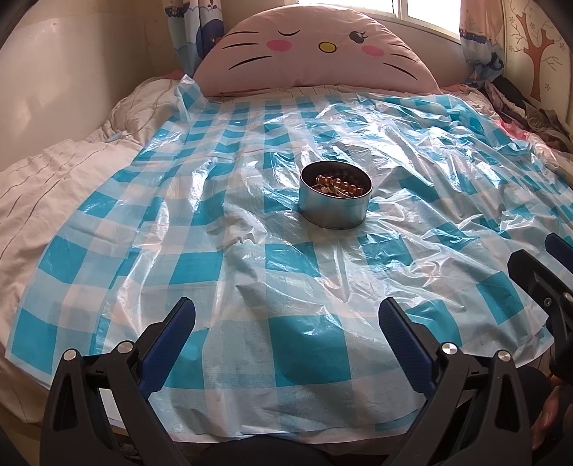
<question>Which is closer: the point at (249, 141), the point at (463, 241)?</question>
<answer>point at (463, 241)</answer>
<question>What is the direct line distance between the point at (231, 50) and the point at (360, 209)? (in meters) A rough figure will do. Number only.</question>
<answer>0.88</answer>
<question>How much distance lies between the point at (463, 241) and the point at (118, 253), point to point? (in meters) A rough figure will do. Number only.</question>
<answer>0.43</answer>
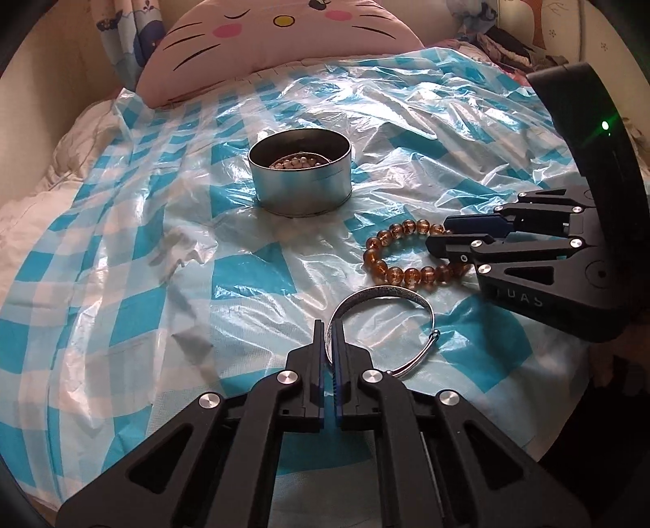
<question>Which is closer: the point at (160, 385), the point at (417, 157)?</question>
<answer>point at (160, 385)</answer>
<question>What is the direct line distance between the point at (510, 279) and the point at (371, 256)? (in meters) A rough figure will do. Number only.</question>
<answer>0.10</answer>
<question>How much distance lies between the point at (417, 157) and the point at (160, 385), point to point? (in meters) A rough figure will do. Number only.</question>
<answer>0.31</answer>
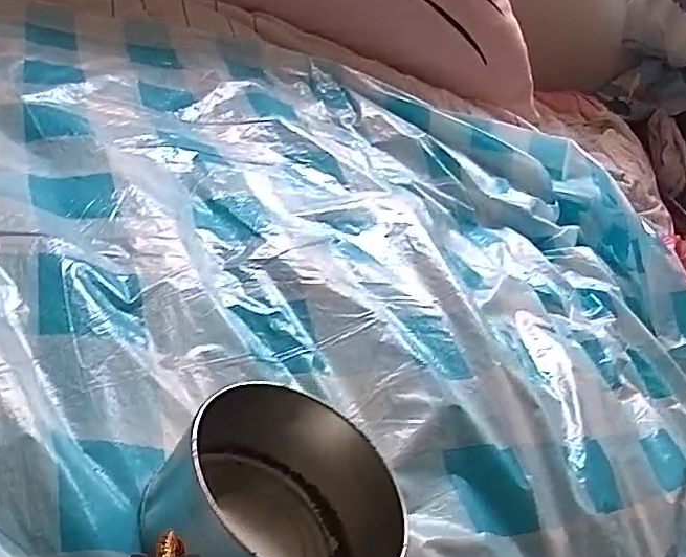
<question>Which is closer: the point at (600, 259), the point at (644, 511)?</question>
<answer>point at (644, 511)</answer>
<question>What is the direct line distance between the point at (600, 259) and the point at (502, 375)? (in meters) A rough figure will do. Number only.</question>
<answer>0.41</answer>
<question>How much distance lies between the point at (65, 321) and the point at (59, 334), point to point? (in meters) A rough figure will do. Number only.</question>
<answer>0.01</answer>
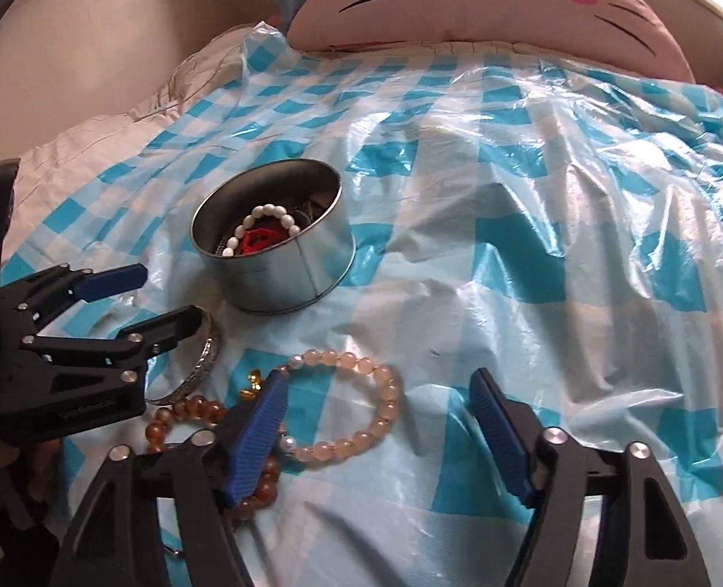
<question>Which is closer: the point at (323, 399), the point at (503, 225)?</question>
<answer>point at (323, 399)</answer>
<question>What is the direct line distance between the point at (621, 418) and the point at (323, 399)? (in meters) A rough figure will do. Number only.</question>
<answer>0.14</answer>
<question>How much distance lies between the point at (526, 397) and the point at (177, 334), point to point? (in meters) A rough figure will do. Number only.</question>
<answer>0.17</answer>
